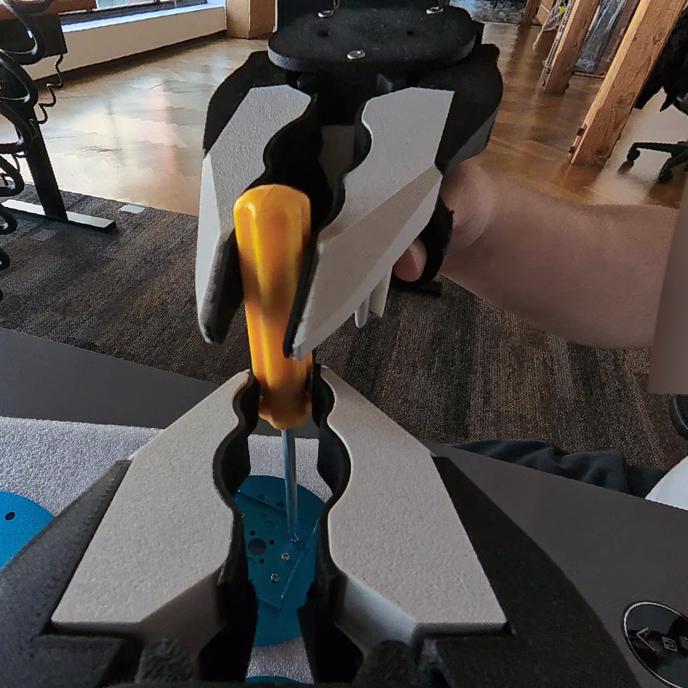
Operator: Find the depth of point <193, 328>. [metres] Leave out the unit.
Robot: 1.45
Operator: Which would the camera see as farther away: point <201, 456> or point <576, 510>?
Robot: point <576, 510>
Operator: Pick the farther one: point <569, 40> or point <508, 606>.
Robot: point <569, 40>
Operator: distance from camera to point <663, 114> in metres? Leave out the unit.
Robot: 4.38
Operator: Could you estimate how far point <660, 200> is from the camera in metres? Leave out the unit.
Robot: 2.91
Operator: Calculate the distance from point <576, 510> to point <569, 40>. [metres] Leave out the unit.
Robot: 5.71
